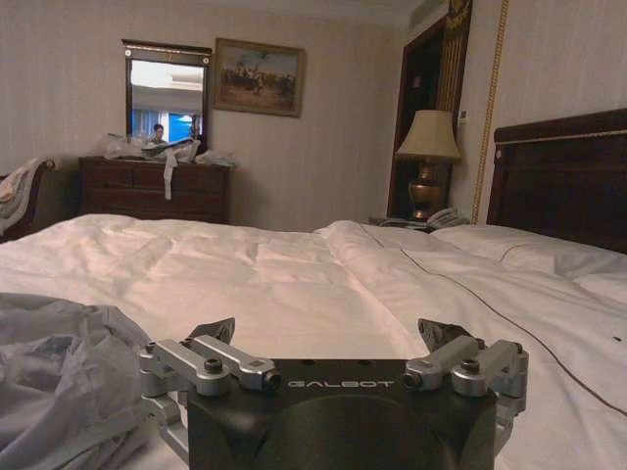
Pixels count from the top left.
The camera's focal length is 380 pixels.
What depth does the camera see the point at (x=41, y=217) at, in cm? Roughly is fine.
292 centimeters.
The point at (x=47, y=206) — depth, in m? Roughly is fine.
2.96 meters.
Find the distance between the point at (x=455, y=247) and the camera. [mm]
1467 millimeters.
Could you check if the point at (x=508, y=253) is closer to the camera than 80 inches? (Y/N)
Y.
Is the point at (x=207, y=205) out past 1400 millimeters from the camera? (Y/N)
Y.
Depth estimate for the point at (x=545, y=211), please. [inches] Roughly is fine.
70 inches.
